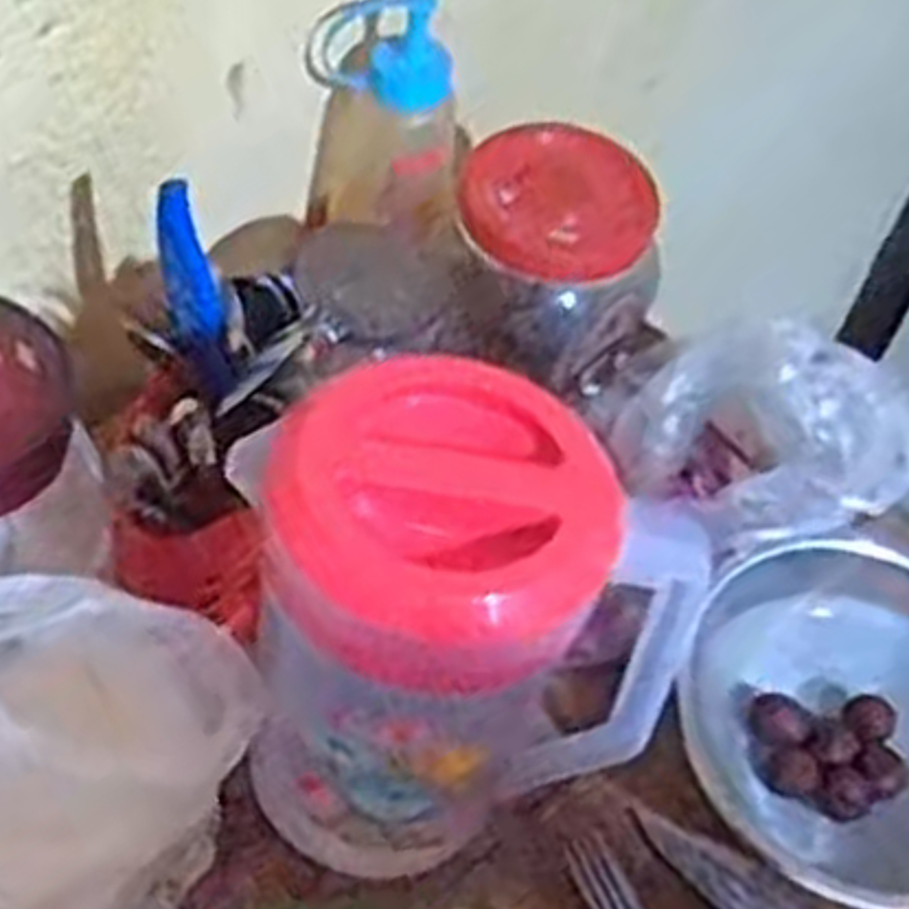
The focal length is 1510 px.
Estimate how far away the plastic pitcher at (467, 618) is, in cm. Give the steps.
Endpoints: (424, 354), (424, 872)
Actual span ~ 21.0 cm
Span in pixels = 872 - 354 = 518 px
Distance from the camera = focal length * actual span / span in pixels = 1510 * 21.0 / 518 = 61.2 cm
